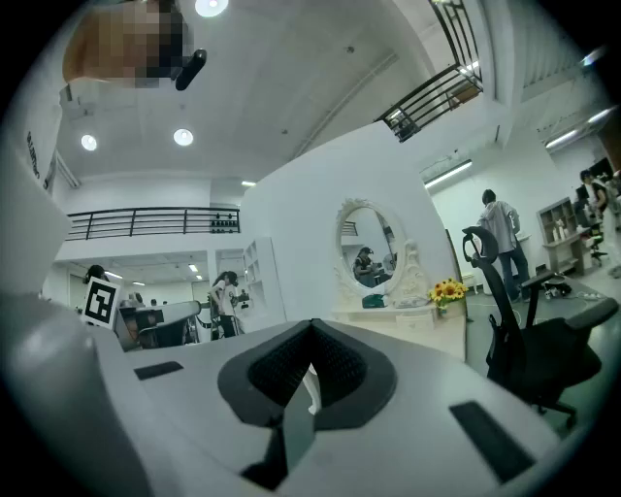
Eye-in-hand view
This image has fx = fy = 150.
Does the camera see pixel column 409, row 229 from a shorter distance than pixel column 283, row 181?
Yes
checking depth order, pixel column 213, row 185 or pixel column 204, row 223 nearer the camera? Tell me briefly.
Pixel column 204, row 223 is closer to the camera.
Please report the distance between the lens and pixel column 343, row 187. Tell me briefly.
1.09 m from the camera.
